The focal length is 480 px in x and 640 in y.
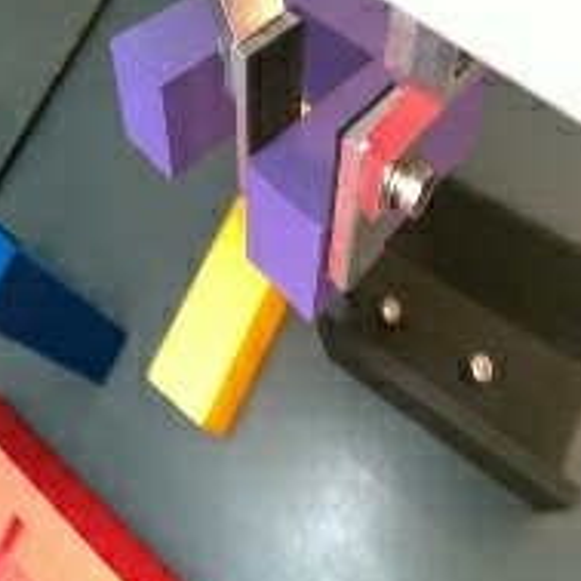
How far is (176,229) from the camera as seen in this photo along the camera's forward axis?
1.044 ft

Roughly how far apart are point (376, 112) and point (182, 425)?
0.201 meters

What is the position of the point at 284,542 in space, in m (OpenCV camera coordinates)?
(-0.003, 0.100, 0.251)

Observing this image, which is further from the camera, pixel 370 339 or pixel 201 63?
pixel 370 339

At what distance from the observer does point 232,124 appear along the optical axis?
0.681 feet

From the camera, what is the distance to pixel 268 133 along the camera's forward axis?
16.1 cm

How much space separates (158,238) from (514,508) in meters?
0.240

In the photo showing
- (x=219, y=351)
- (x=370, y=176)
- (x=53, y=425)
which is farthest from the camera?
(x=53, y=425)

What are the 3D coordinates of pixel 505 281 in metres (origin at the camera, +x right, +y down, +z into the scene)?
(0.108, -0.003, 0.245)

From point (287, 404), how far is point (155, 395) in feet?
0.271

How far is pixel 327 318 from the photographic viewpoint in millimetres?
227

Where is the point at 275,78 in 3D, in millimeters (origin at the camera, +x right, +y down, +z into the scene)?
(-5, -49, 151)

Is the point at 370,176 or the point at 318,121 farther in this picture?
the point at 318,121

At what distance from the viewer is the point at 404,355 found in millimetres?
258

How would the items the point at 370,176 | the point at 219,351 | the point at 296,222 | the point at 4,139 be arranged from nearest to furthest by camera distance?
1. the point at 370,176
2. the point at 296,222
3. the point at 219,351
4. the point at 4,139

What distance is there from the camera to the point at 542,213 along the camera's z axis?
0.887 feet

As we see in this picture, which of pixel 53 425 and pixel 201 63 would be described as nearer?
pixel 201 63

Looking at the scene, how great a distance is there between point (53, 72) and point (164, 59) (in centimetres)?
24.1

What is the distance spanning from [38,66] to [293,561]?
0.326m

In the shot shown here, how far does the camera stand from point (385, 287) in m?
0.271

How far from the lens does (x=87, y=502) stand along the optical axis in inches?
10.27

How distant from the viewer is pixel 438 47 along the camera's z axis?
0.350 feet

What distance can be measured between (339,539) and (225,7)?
0.197m
